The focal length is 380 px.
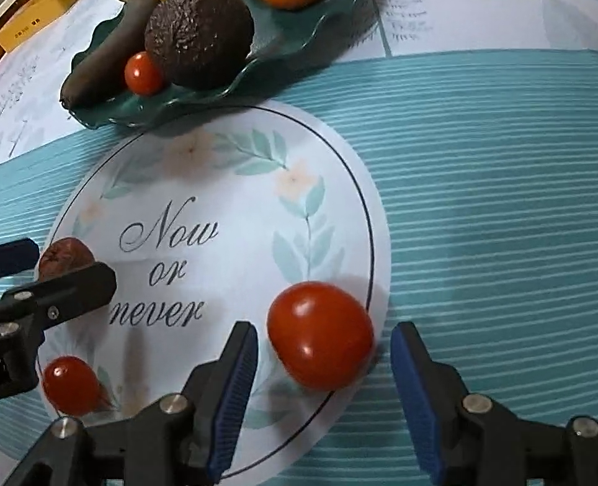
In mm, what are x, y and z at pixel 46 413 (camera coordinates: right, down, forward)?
(-134, 90, 152)

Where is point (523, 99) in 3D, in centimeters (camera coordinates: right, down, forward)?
(11.0, -7.1, 15.4)

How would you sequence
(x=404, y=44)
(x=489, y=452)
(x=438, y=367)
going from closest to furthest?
(x=489, y=452) < (x=438, y=367) < (x=404, y=44)

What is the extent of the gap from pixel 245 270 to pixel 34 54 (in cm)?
51.6

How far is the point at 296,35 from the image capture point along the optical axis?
19.7 cm

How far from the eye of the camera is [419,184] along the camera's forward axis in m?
0.151

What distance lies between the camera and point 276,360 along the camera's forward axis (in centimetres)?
13.6

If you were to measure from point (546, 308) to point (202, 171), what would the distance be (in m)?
0.168

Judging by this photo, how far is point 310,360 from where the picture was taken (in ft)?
0.361

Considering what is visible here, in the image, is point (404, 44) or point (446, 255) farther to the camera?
point (404, 44)

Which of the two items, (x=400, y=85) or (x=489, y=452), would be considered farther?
(x=400, y=85)

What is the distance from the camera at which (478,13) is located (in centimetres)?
18.9

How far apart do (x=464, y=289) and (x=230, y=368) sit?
0.086m

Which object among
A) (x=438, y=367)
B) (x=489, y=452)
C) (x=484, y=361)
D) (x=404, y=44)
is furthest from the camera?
(x=404, y=44)

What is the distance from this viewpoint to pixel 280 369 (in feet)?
0.441

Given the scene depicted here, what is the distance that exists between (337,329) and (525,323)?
0.227ft

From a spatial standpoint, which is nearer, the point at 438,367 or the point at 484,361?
the point at 438,367

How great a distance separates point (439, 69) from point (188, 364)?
0.615ft

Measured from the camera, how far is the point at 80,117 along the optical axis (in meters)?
0.204

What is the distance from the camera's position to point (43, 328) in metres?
0.108

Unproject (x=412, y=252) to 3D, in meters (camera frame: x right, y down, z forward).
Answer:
(0.043, 0.004, 0.140)

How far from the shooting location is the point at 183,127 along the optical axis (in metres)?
0.206

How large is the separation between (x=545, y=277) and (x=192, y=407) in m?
0.126
